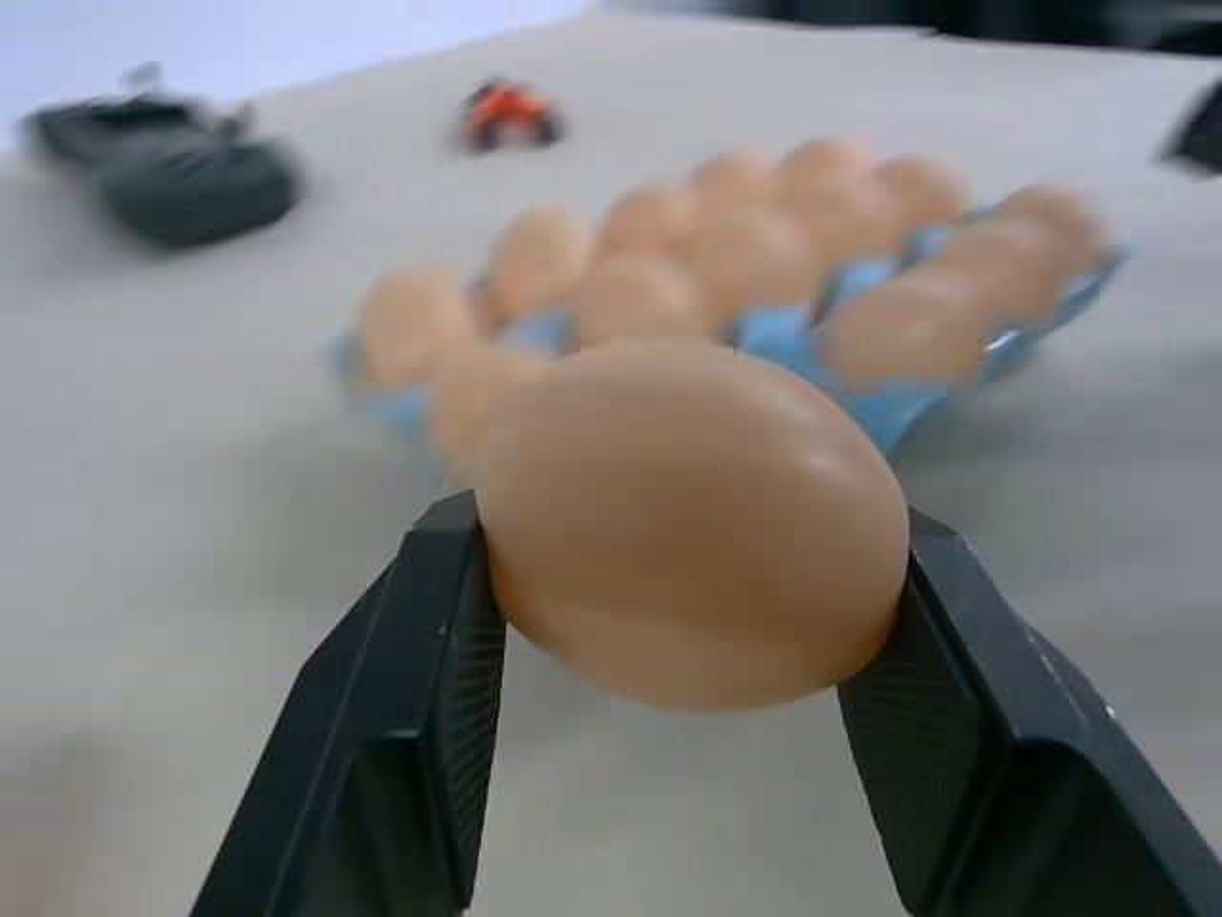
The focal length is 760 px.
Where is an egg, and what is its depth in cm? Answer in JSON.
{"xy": [694, 524], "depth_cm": 7.2}
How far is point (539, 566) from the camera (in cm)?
7.8
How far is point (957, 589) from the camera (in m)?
0.070
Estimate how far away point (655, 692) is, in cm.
7.8
